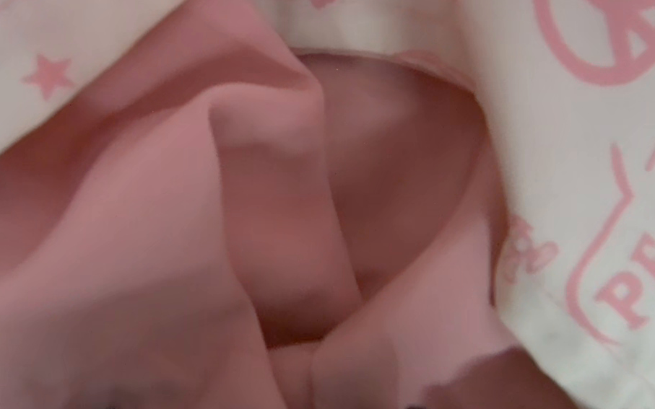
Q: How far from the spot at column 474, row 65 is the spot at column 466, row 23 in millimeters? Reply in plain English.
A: The straight-line distance between the spot at column 466, row 23 and the spot at column 474, row 65 is 8 mm.
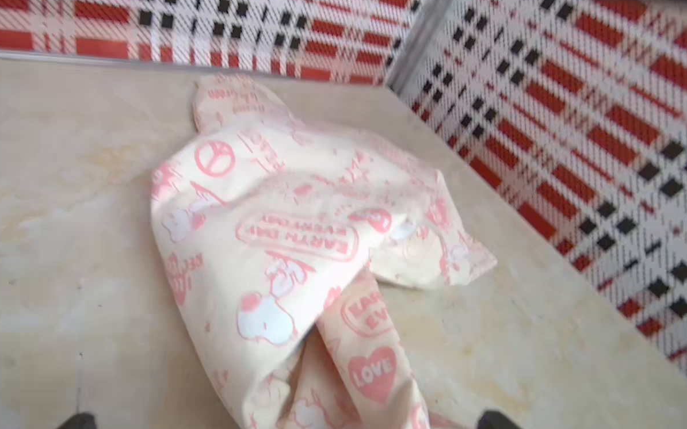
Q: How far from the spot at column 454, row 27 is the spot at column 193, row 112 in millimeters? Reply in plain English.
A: The straight-line distance between the spot at column 193, row 112 and the spot at column 454, row 27 is 537 mm.
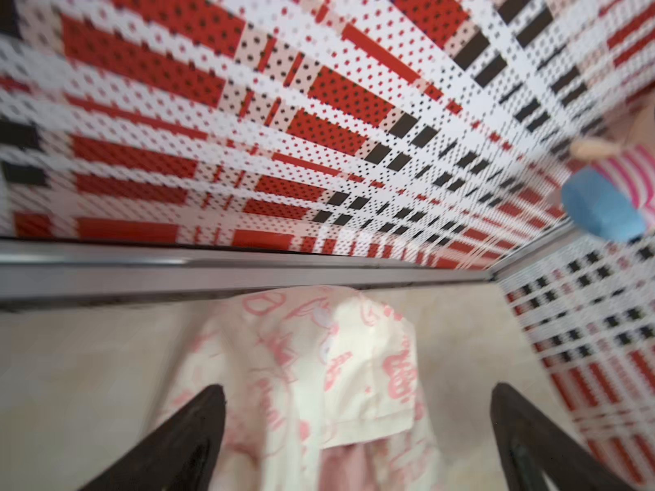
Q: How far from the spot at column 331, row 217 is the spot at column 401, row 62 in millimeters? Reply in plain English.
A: The straight-line distance between the spot at column 401, row 62 and the spot at column 331, row 217 is 178 mm.
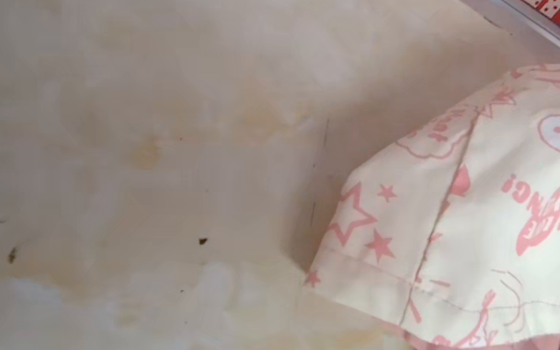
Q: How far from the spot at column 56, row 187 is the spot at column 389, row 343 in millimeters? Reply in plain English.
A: The straight-line distance between the spot at column 389, row 343 and the spot at column 56, row 187 is 145 mm.
